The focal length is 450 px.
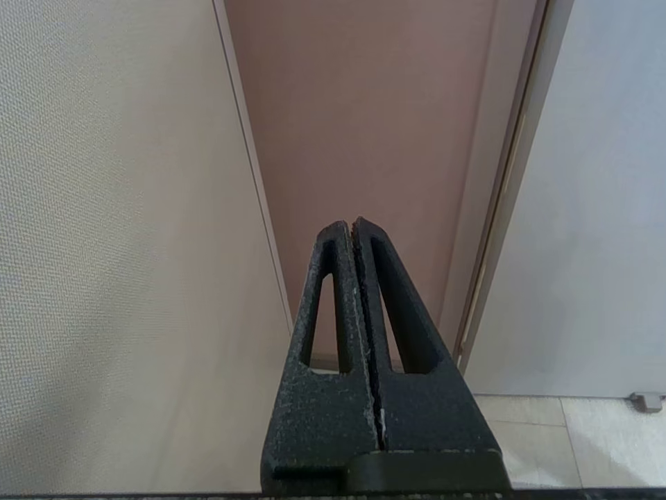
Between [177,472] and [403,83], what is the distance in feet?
1.407

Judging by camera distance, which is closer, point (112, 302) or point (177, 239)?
point (112, 302)

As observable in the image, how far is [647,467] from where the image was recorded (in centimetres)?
73.4

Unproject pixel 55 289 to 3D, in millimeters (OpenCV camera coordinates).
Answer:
(-130, 19, 202)

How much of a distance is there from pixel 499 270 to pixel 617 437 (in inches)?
17.04

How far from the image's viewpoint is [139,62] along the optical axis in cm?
26.7

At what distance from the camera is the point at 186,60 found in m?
0.330

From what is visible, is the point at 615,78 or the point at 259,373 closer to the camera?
the point at 615,78

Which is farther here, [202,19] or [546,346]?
[546,346]

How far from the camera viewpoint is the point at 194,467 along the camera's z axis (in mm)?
340

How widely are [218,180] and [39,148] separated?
202 millimetres

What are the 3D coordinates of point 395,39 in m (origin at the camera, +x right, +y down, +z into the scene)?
(0.063, -0.214, 0.461)

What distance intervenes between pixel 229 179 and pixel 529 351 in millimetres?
529

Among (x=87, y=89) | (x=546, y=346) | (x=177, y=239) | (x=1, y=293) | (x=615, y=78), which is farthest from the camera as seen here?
(x=546, y=346)

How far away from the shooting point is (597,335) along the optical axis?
2.169 feet

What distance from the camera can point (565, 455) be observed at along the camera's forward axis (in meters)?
0.747

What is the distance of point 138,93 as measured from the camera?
26.7 centimetres

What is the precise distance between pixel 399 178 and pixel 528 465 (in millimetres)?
527

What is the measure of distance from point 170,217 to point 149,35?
117 mm

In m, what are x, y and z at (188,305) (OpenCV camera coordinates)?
(-0.111, 0.042, 0.334)

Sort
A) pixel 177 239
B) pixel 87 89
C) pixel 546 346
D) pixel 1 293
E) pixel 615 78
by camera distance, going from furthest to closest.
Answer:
pixel 546 346 → pixel 615 78 → pixel 177 239 → pixel 87 89 → pixel 1 293

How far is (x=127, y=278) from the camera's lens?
258mm

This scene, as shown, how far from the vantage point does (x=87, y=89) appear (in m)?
0.222
